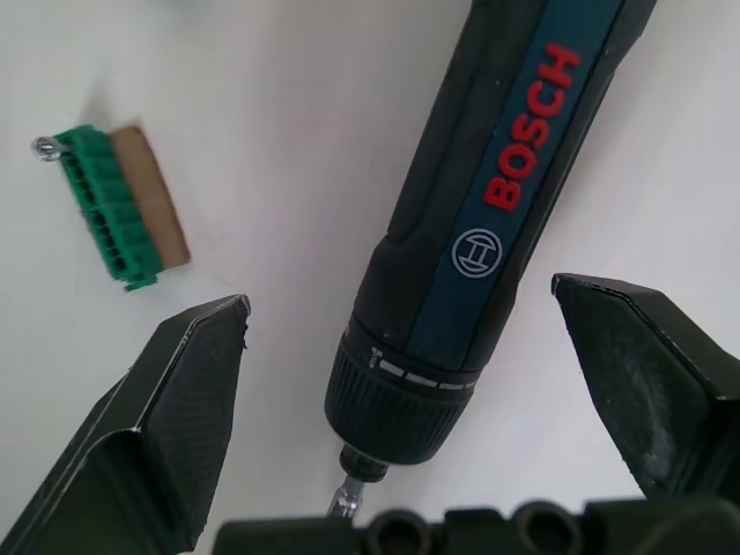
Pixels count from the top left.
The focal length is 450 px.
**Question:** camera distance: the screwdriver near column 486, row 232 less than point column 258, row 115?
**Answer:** yes

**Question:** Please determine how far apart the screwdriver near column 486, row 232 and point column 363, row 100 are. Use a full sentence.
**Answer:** distance from the screwdriver near column 486, row 232 to point column 363, row 100 is roughly 52 millimetres

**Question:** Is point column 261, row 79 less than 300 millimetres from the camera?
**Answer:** yes

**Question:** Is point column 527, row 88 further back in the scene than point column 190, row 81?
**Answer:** no

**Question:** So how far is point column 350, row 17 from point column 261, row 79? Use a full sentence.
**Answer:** The segment joining point column 350, row 17 and point column 261, row 79 has a length of 29 millimetres.

